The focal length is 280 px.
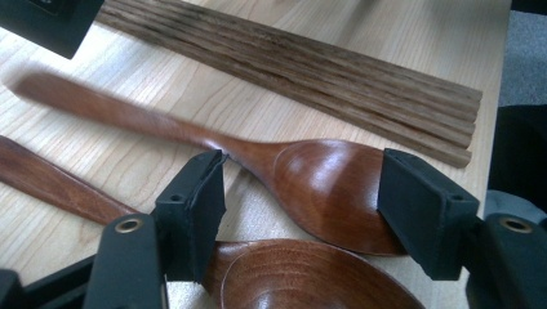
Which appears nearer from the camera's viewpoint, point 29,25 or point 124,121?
point 29,25

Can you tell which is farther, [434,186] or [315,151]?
[315,151]

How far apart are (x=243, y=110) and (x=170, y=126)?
0.03 metres

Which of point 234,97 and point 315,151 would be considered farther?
point 234,97

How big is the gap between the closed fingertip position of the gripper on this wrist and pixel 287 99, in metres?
0.04

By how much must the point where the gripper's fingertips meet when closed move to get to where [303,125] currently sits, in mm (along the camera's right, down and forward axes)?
(4, -21, 16)

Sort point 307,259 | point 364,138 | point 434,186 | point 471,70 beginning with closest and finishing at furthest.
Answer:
point 434,186 → point 307,259 → point 364,138 → point 471,70

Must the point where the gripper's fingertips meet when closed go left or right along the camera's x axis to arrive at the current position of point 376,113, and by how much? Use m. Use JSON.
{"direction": "right", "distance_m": 0.037}

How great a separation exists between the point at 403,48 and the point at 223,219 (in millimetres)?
133

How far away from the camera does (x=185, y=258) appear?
67mm

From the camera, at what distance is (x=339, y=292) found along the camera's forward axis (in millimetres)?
88

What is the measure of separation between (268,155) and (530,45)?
3.934ft

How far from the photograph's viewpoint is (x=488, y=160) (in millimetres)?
119

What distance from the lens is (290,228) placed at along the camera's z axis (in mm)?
106

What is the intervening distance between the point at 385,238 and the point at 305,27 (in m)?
0.13

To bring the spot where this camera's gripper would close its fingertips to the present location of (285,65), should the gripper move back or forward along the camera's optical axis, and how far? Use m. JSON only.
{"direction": "forward", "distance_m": 0.029}

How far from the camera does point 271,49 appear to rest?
148 mm

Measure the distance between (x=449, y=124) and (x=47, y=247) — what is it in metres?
0.17

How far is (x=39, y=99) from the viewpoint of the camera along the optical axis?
5.34 inches

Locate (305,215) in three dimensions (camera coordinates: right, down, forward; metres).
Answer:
(0.010, 0.020, 0.091)

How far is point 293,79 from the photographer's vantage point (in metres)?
0.14

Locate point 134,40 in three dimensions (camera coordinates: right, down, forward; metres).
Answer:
(-0.079, -0.065, 0.158)

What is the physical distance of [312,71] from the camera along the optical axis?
0.459 ft

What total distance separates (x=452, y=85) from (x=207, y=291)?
138 millimetres

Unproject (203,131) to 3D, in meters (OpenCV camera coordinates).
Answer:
(-0.031, -0.010, 0.122)

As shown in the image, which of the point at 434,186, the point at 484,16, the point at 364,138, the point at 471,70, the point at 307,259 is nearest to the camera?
the point at 434,186

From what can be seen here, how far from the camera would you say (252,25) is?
6.19 inches
